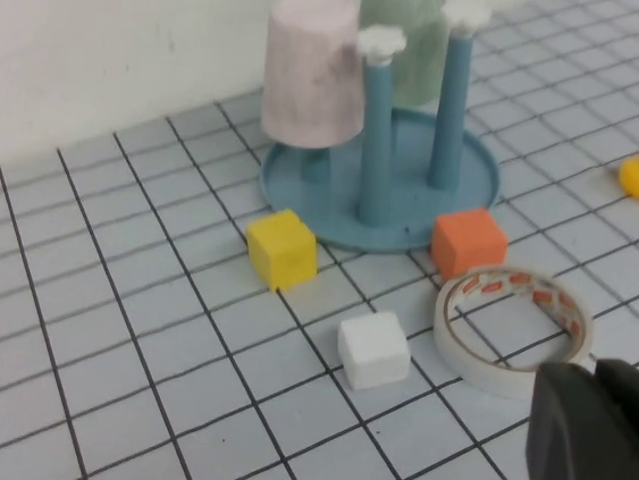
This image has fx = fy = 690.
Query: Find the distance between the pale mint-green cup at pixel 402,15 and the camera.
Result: 47.3 cm
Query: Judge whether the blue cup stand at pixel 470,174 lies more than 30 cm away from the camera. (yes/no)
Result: Yes
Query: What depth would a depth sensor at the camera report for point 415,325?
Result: 43.6 cm
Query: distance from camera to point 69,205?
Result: 53.5 cm
